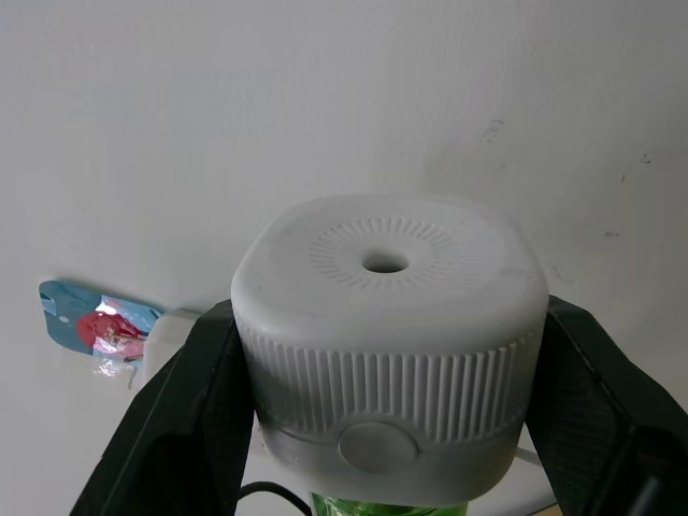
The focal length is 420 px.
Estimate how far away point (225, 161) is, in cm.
18.7
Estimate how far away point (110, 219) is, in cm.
21.9
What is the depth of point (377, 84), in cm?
15.6
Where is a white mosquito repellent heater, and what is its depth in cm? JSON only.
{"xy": [390, 311], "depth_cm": 6.5}
